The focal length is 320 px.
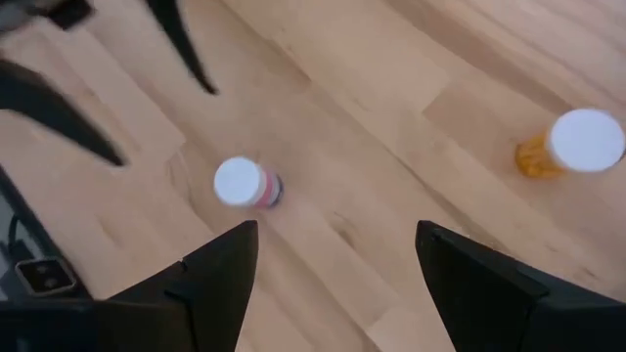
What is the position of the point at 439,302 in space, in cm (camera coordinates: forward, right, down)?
(9.2, 3.8, 3.6)

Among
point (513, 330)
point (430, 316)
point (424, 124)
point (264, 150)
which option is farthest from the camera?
point (264, 150)

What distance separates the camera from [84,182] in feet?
1.211

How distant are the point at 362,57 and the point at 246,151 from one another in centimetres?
15.4

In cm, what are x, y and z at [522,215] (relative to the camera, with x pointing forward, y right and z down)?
(27.9, 18.7, 3.3)

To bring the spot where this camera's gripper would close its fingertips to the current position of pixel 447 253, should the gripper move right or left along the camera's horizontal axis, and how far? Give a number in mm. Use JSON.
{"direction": "right", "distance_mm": 27}

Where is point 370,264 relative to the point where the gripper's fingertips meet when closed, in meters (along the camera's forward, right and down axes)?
(0.188, 0.045, 0.062)

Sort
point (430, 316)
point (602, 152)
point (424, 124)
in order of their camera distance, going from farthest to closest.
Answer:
1. point (424, 124)
2. point (430, 316)
3. point (602, 152)

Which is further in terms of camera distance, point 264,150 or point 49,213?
point 49,213

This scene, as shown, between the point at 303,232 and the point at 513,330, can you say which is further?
the point at 303,232

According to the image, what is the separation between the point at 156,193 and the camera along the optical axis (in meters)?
0.349

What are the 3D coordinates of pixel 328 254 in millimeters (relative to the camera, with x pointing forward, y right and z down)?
(305, 17, 73)

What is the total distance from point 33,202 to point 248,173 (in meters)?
0.313

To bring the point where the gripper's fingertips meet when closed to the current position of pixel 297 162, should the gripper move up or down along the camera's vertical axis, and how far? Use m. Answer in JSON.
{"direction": "up", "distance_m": 0.034}

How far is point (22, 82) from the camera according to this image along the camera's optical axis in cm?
14.1

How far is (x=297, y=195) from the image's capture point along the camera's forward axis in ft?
1.047

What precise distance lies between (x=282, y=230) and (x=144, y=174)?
0.564 ft

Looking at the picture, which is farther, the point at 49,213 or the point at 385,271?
the point at 49,213

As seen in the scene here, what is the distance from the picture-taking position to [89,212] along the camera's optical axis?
36.2 cm

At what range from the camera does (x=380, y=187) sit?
30.5 centimetres

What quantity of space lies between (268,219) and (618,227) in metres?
0.306

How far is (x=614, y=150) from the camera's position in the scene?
0.703ft

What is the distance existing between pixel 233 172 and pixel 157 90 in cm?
19.0

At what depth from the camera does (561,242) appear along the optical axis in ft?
0.888

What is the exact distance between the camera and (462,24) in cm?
31.2

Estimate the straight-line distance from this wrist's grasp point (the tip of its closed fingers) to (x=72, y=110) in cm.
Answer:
14.9

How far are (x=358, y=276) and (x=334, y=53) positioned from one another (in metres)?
0.226
